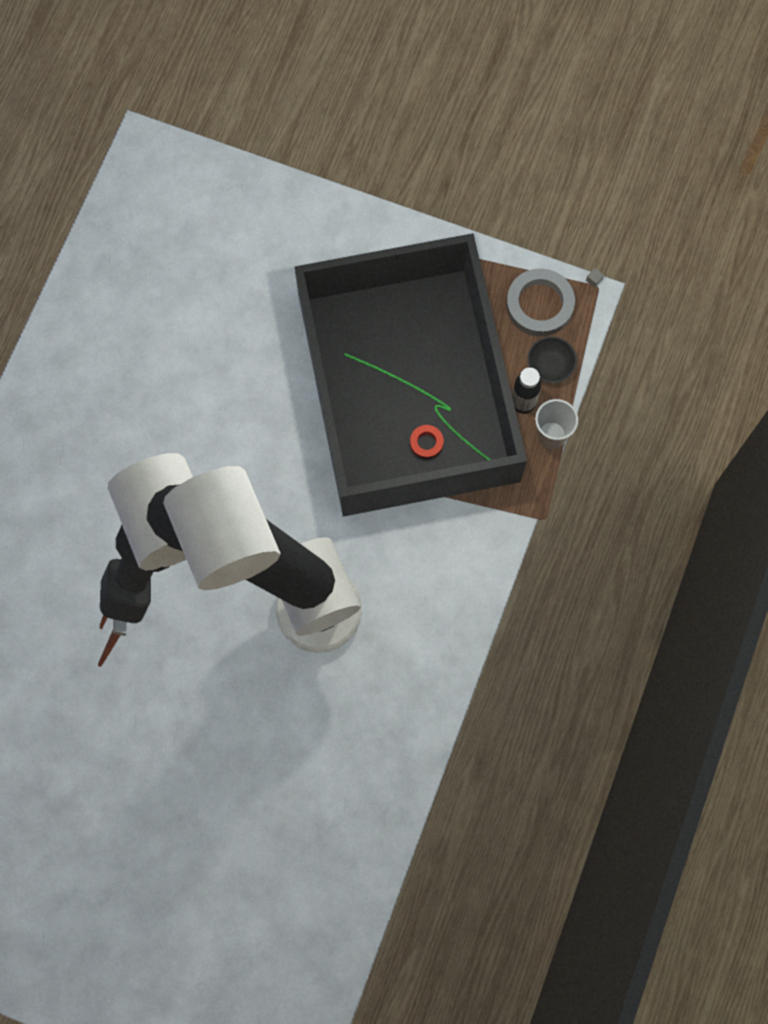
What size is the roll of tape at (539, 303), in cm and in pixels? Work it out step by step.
Actual size ≈ 12.1 cm
Endpoints: (533, 335), (547, 269)
Apparent size = sqrt((547 - 533)^2 + (335 - 269)^2) = 67 px
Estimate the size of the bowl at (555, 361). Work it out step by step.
Actual size ≈ 8.1 cm
Endpoints: (536, 341), (568, 376)
Apparent size = sqrt((568 - 536)^2 + (376 - 341)^2) = 47 px
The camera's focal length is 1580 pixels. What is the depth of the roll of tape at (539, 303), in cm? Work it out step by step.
Depth = focal length * actual size / apparent size = 1580 * 12.1 / 67 = 285.3 cm
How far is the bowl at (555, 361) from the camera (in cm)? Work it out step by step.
Depth = focal length * actual size / apparent size = 1580 * 8.1 / 47 = 272.3 cm
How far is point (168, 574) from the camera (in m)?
2.57
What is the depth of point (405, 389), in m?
2.65
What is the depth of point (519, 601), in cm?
342.4
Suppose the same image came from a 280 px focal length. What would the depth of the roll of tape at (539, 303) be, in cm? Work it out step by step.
Depth = focal length * actual size / apparent size = 280 * 12.1 / 67 = 50.6 cm
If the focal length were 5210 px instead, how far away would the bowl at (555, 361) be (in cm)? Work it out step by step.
Depth = focal length * actual size / apparent size = 5210 * 8.1 / 47 = 897.9 cm
